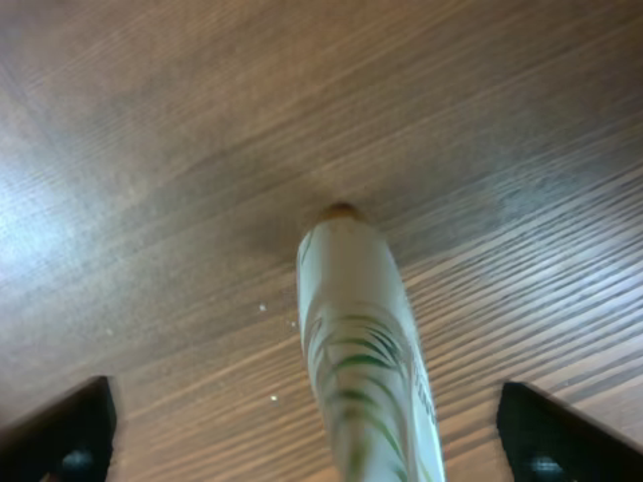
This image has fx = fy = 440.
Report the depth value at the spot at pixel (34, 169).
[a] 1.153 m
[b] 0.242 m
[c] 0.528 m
b
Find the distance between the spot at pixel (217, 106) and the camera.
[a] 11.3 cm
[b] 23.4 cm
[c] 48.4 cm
b
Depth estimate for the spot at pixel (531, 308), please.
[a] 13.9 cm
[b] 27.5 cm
b
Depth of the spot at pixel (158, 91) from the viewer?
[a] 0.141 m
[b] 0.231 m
b
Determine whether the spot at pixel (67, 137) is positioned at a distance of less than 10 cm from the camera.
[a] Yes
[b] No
b
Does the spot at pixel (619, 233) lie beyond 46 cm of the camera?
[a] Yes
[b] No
b
